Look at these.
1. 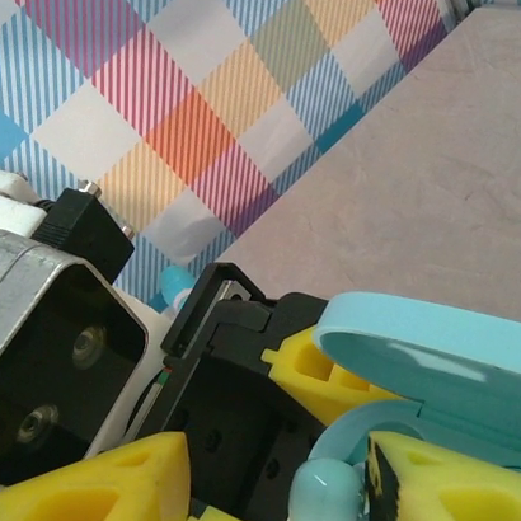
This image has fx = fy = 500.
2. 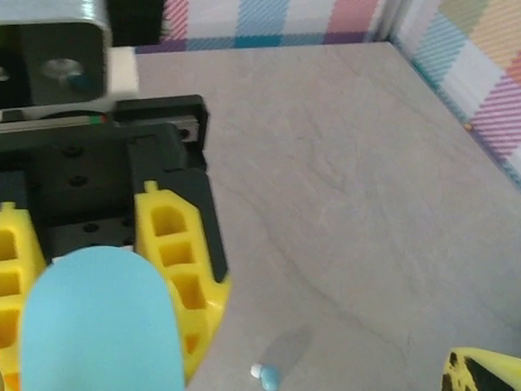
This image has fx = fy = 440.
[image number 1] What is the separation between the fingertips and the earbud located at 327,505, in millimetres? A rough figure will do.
Around 14 mm.
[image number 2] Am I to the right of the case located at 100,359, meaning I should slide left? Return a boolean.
True
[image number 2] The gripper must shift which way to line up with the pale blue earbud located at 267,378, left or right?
Right.
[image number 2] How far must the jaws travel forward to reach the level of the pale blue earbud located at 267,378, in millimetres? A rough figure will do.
Around 210 mm.
